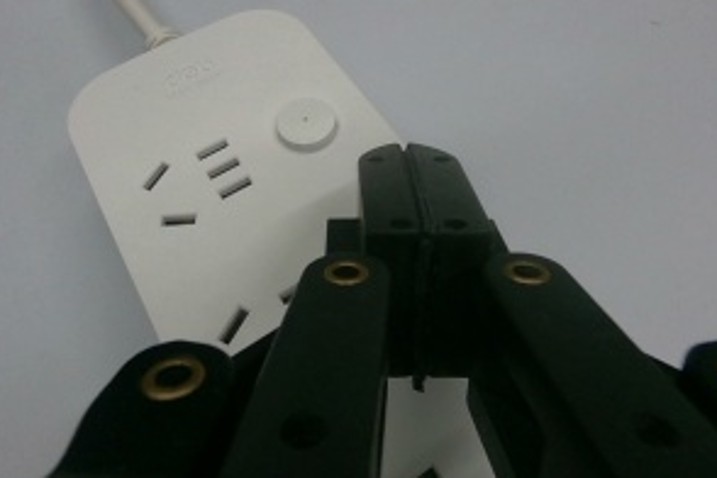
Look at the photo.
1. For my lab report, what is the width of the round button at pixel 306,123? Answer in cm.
1.4 cm
